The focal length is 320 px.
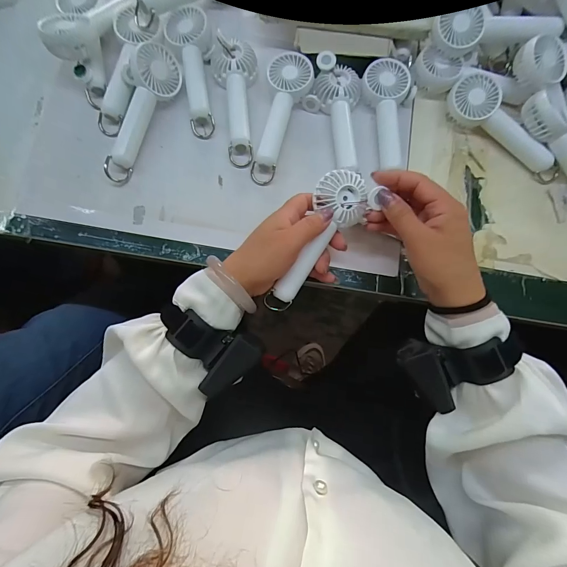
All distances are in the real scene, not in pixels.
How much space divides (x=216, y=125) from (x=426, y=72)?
0.27 meters

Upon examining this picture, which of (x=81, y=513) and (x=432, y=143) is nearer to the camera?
(x=81, y=513)

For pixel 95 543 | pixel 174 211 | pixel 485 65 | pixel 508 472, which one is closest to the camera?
pixel 95 543

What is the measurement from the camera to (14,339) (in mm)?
531

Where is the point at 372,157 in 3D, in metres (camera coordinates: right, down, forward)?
(0.111, -0.156, 0.401)

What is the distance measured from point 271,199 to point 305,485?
0.29m

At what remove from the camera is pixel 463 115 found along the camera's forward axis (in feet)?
1.29

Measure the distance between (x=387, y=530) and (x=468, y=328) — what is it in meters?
0.17

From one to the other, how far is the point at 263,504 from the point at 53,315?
0.51m

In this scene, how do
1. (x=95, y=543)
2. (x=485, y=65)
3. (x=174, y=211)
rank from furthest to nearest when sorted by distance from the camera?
(x=485, y=65)
(x=174, y=211)
(x=95, y=543)

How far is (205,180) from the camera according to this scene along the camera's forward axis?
393 mm

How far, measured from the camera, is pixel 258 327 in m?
1.06

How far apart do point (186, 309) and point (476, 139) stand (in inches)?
16.10

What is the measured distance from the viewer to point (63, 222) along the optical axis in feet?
1.24

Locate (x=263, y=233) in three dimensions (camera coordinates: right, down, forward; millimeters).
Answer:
(-19, -47, 306)

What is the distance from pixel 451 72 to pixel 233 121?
0.920 feet

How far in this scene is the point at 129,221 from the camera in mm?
376

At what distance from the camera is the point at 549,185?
401mm

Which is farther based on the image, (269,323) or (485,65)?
(269,323)

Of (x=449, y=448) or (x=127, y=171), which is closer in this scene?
(x=449, y=448)

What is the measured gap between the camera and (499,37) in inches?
15.75

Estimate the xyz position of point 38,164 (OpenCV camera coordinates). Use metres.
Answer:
(-0.292, -0.142, 0.387)

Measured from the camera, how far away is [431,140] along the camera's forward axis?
41.3cm
